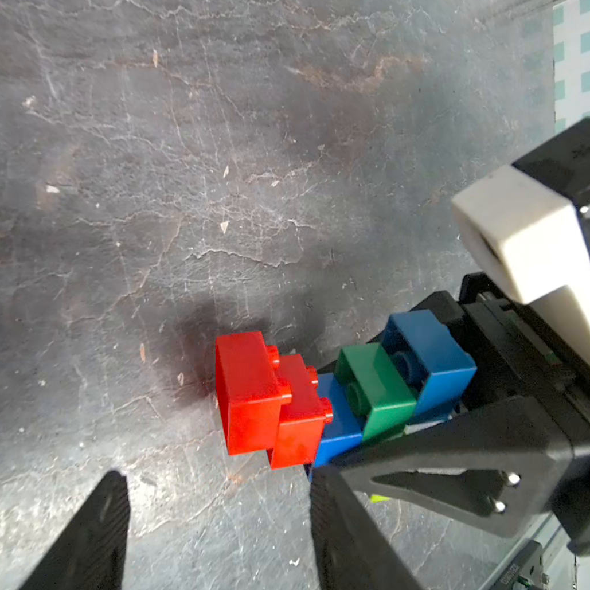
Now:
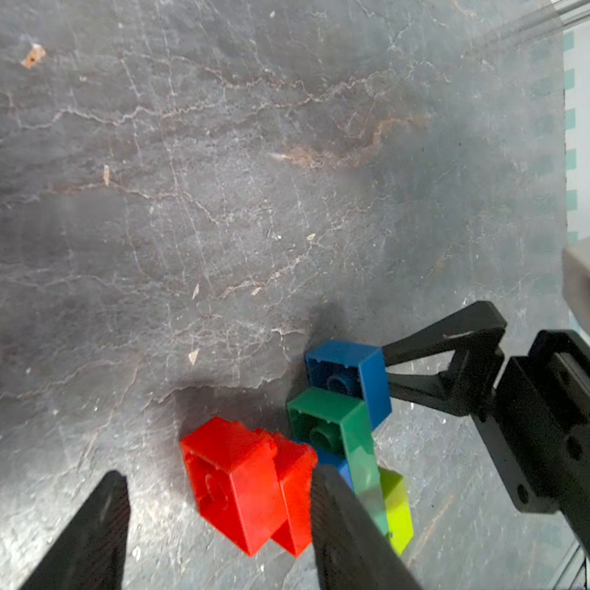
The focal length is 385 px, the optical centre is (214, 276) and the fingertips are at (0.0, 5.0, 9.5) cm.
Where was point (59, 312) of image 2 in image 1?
[120, 163]
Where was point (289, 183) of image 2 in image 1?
[303, 96]
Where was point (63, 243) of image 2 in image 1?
[122, 107]
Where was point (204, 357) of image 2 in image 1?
[233, 229]
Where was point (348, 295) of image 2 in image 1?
[353, 205]
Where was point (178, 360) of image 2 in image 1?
[212, 226]
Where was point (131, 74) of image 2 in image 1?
out of view
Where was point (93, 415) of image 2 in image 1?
[146, 254]
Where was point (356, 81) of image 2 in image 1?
[360, 17]
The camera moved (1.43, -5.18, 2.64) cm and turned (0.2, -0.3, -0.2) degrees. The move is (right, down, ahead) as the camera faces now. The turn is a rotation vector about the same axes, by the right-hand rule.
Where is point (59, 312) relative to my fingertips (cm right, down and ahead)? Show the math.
Match in image 1: (120, 163)
Lens distortion: small, but non-square pixels can throw off triangulation
Depth ~ 12.4 cm
Right of the camera = (x - centre x) * depth / focal length = (59 - 214) * 12.4 / 385 = -5.0 cm
Down from the camera = (y - centre y) * depth / focal length = (312 - 276) * 12.4 / 385 = 1.2 cm
Offset = (right, down, depth) - fingertips = (-5.0, 1.2, 12.4) - (0.0, 5.0, 9.5) = (-5.0, -3.8, 2.9) cm
Between the fingers? no
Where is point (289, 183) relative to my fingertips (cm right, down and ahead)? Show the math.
Match in image 1: (303, 96)
Lens distortion: small, but non-square pixels can throw off triangulation
Depth ~ 19.3 cm
Right of the camera ~ 3.8 cm
Down from the camera ~ -4.4 cm
Offset = (right, down, depth) - fingertips = (3.8, -4.4, 19.3) - (0.0, 5.0, 9.5) = (3.8, -9.4, 9.8) cm
Between the fingers? no
